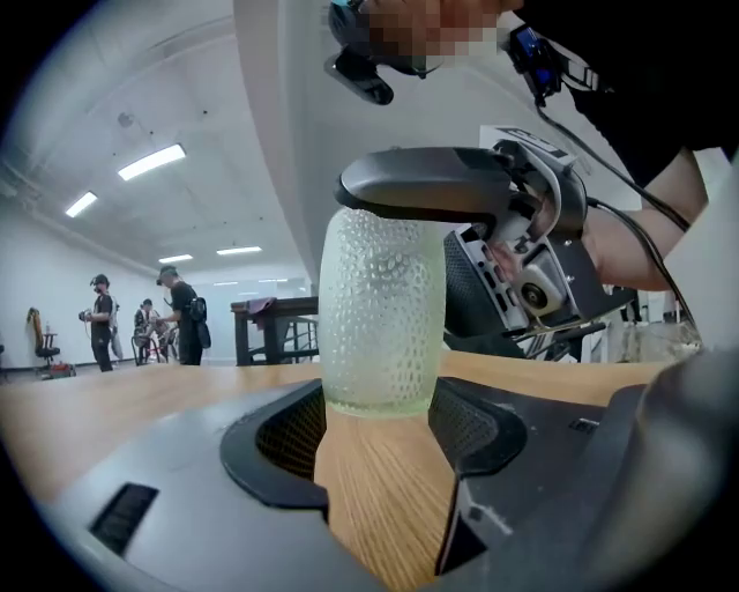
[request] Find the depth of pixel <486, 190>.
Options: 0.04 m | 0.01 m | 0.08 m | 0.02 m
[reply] 0.08 m
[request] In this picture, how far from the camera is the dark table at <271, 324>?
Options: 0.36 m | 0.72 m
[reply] 0.72 m
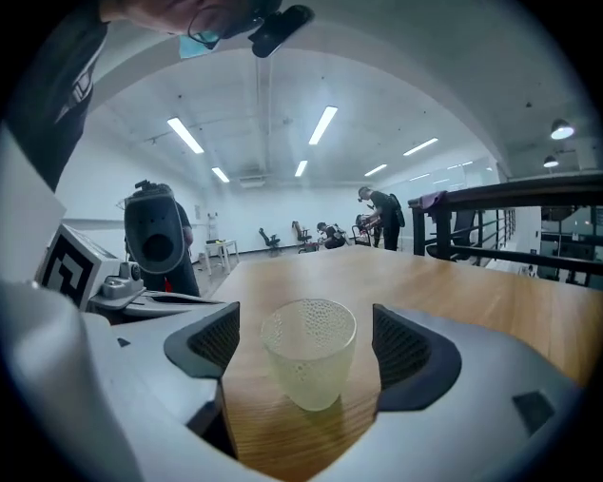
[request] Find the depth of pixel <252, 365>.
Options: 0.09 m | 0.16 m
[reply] 0.16 m
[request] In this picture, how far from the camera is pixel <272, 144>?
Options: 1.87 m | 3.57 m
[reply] 3.57 m
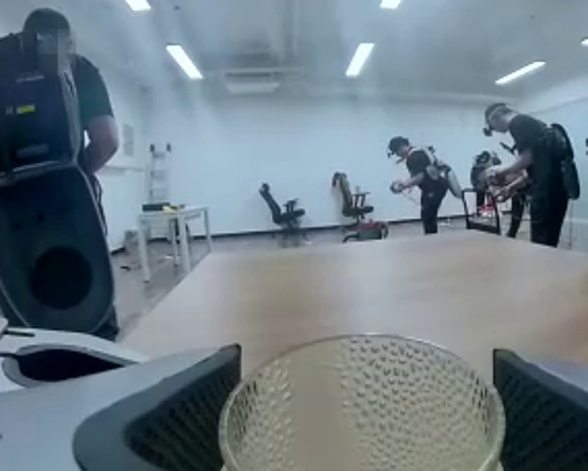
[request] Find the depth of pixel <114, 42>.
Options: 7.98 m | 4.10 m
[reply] 4.10 m
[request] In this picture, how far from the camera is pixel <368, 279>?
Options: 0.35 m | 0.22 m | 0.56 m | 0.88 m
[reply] 0.56 m
